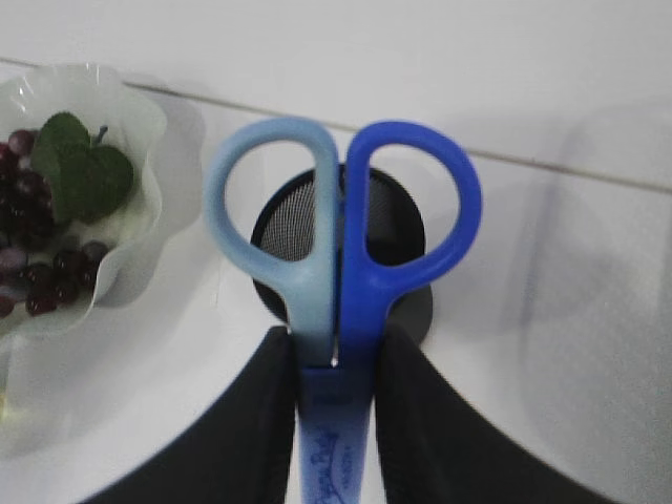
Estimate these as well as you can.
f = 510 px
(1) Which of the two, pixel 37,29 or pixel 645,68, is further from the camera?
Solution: pixel 37,29
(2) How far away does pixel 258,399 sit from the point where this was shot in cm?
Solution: 8.5
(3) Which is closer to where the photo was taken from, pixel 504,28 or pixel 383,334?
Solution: pixel 383,334
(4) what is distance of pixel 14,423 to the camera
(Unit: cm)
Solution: 35.1
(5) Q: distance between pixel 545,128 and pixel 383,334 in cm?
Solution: 28.8
